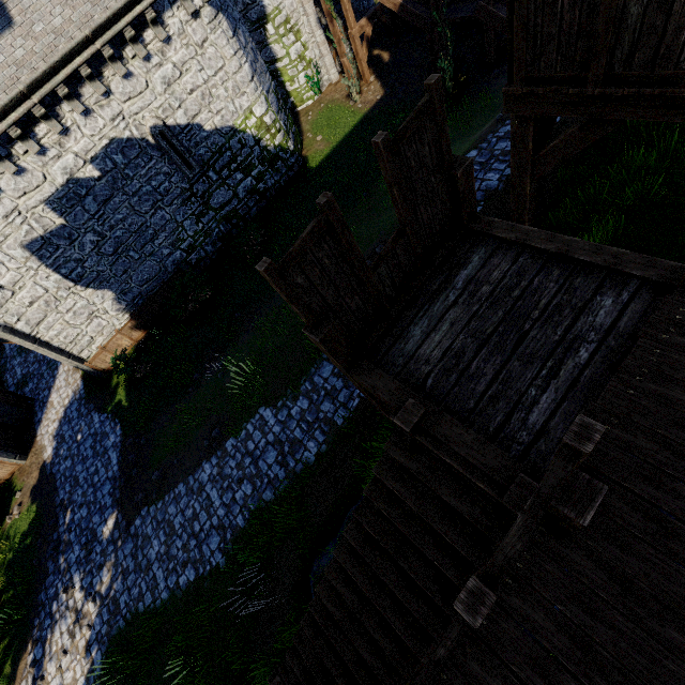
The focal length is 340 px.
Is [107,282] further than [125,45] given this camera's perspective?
Yes

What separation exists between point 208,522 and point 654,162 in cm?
1331

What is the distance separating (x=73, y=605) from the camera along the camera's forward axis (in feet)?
35.9

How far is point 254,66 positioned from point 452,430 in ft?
60.1

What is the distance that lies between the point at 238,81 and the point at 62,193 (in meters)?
8.41

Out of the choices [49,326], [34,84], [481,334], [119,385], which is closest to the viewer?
[481,334]

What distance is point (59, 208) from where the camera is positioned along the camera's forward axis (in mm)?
12594

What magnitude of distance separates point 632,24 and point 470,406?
450cm

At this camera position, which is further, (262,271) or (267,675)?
(267,675)

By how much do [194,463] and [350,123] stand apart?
60.1ft

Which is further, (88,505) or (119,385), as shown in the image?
(119,385)

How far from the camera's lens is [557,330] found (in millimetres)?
4266

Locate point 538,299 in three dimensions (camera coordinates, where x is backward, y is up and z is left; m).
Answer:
(-4.55, 0.58, -2.61)

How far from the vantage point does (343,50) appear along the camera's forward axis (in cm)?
1778

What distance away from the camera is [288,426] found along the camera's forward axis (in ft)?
31.3

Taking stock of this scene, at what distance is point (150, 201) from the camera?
47.5ft

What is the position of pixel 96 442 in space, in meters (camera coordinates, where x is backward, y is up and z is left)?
(-14.22, -4.15, 10.20)

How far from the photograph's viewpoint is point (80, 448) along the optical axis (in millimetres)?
14422

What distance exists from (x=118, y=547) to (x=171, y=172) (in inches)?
564

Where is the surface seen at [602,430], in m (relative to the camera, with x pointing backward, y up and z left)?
(-1.68, -0.43, -1.27)

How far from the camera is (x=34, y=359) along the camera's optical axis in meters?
19.4

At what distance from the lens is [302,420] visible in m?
9.35

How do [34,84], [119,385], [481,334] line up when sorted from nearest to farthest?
[481,334], [34,84], [119,385]
